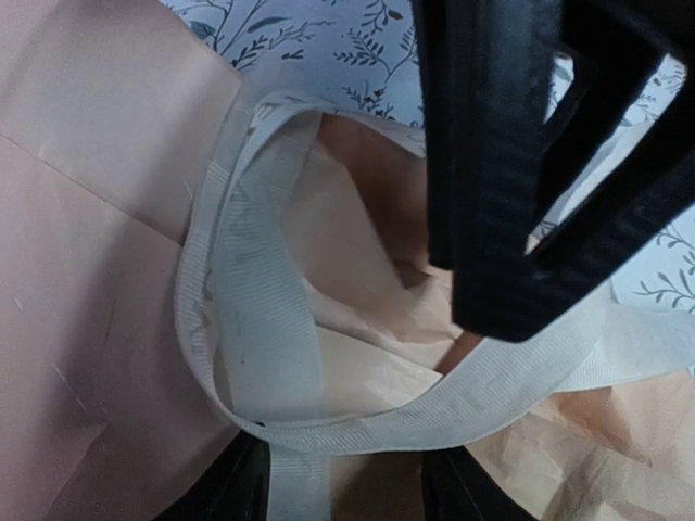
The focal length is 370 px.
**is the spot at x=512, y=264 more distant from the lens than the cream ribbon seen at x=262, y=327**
No

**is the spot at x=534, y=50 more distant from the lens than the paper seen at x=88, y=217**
No

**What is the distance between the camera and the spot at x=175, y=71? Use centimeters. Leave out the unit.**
9.0

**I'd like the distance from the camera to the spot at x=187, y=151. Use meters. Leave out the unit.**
0.095

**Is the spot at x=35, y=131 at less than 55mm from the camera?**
No

